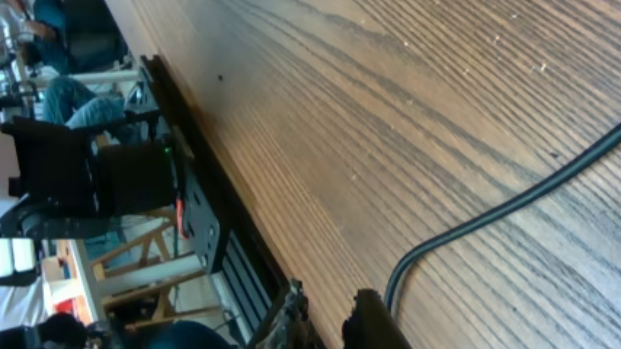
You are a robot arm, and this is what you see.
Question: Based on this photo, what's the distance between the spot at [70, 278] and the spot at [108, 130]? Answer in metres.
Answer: It's about 1.374 metres.

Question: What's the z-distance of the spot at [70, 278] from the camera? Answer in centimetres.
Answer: Around 159.2 centimetres.

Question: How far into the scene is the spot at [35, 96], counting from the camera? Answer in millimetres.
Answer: Estimated at 2249 millimetres.

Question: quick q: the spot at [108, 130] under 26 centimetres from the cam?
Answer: no

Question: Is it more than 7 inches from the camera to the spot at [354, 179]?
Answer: yes

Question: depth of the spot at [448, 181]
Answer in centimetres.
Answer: About 20.5 centimetres.

